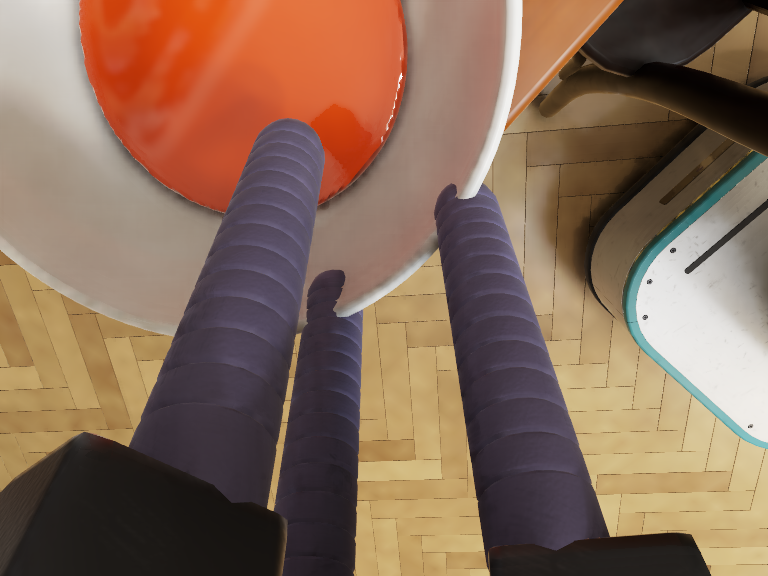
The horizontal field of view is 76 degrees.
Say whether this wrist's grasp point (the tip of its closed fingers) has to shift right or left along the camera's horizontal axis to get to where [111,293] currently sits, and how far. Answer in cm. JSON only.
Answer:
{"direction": "left", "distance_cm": 7.2}

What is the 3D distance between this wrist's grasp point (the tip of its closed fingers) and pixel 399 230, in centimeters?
1.2

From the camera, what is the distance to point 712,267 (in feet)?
2.359

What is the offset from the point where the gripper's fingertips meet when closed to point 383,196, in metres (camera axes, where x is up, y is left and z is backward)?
(0.007, -0.005, -0.016)

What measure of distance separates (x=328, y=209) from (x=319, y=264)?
22 mm

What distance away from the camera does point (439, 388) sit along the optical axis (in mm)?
1122

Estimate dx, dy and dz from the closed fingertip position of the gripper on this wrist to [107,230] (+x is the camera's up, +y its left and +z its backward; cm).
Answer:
(-0.4, 8.0, -1.5)

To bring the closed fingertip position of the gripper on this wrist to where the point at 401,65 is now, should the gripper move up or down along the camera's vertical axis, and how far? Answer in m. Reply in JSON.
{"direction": "up", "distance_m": 0.045}

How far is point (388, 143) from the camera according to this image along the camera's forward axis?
0.521ft

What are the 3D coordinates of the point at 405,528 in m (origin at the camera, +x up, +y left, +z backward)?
(-0.625, -0.056, -1.288)

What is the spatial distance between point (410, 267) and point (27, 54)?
128 millimetres

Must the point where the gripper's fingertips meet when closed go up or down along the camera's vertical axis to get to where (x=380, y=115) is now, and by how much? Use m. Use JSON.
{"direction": "up", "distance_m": 0.032}

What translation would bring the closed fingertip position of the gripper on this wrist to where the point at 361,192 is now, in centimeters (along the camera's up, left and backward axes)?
(0.9, 0.2, -2.3)

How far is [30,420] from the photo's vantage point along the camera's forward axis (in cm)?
121.4

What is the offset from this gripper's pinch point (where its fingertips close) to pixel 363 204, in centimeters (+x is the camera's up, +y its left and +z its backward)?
(0.5, 0.1, -2.1)

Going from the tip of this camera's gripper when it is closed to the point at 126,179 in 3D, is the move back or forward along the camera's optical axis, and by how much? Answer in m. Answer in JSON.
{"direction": "forward", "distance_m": 0.024}

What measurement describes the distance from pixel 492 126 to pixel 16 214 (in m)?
0.129

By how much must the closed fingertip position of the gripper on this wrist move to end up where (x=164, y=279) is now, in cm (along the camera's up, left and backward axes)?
(-1.9, 6.2, -1.3)

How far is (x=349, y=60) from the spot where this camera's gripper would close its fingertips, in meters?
0.048

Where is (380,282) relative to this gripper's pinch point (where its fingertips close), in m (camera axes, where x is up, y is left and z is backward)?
(-0.021, -0.004, 0.009)
